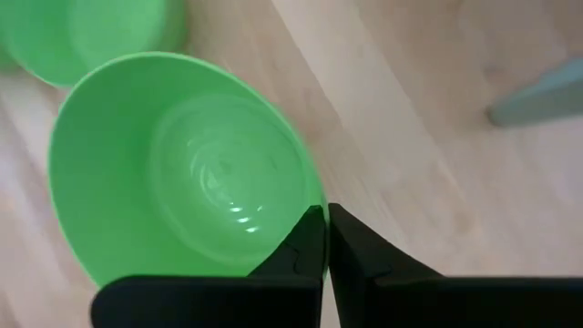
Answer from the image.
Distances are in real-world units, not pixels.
the spot at (404,134) distance from the spot at (159,158)	5.8 inches.
the spot at (171,19) depth	7.7 inches.
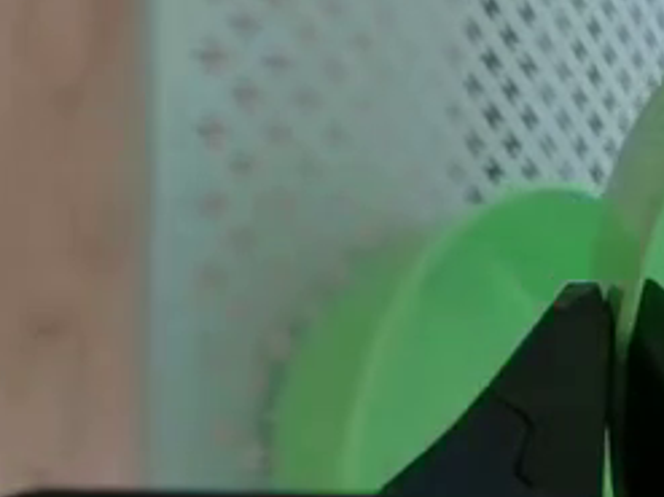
the spot at (122,452) distance from the spot at (288,385)	5.6 inches.
the spot at (517,447) depth	2.6 inches.
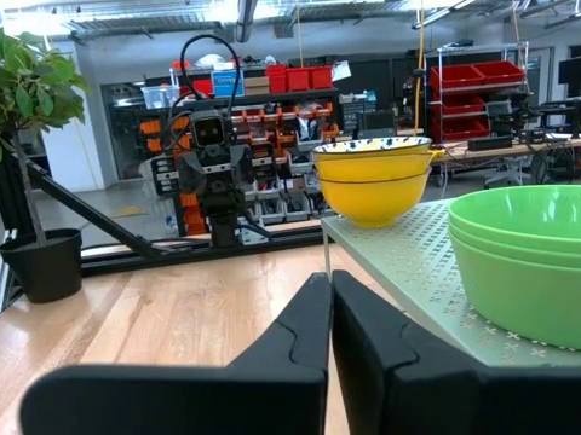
the spot at (104,36) distance from the spot at (145,40)	20.1 inches.
the spot at (291,46) depth	195.4 inches.
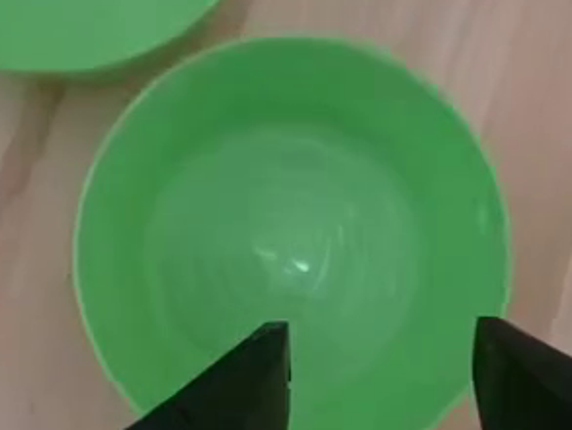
the spot at (256,18) distance from the spot at (498,354)	6.4 inches.
the spot at (256,18) depth	8.7 inches.
